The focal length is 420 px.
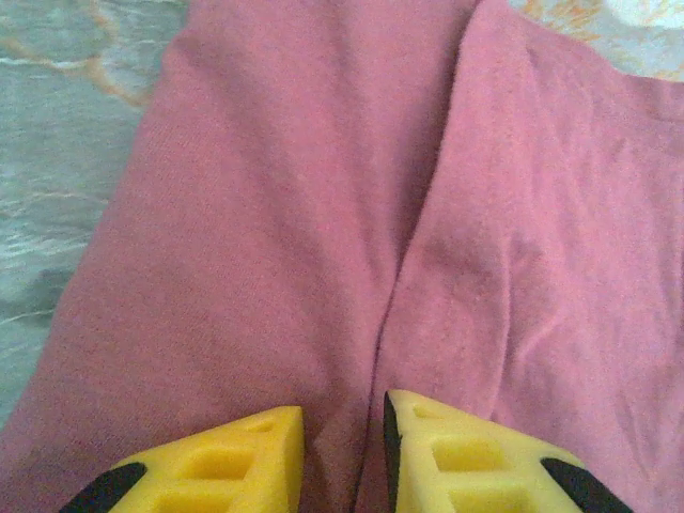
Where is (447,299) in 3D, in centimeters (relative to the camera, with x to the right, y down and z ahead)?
(3.0, 1.1, 11.3)

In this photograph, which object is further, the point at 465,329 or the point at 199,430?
the point at 465,329

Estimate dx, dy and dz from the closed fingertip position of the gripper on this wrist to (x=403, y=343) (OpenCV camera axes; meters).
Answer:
(0.016, -0.013, 0.012)

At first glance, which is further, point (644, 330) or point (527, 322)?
point (644, 330)

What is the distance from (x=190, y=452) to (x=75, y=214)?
0.167 ft

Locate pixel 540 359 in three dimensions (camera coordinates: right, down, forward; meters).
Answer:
(0.061, 0.031, 0.126)

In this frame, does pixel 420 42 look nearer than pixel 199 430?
No

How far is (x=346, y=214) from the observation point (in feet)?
0.347

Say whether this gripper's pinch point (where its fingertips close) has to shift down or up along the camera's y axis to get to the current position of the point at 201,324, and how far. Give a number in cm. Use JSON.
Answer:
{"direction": "up", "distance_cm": 2.1}

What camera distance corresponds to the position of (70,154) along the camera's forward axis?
82mm

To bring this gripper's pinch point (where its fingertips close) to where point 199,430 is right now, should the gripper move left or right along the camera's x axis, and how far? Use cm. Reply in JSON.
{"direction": "left", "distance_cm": 2.9}

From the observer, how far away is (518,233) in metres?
0.126

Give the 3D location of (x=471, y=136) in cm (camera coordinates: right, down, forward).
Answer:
(4.0, -3.6, 12.4)

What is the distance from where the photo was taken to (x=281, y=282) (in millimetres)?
96

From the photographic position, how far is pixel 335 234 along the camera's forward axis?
0.102 meters

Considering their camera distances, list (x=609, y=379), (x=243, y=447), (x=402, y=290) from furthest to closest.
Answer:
1. (x=609, y=379)
2. (x=402, y=290)
3. (x=243, y=447)

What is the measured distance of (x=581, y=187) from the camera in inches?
5.87

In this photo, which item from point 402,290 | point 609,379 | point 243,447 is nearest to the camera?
point 243,447

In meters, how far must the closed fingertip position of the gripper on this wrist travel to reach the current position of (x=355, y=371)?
0.010

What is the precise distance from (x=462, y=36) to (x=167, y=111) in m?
0.093

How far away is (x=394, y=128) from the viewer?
0.380 feet

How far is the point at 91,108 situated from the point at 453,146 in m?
0.090

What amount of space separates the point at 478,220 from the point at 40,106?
0.345 ft

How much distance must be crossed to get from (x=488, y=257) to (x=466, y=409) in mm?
41

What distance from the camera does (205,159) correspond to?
3.59 inches

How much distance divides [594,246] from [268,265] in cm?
11.9

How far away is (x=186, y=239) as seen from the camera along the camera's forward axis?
8.8cm
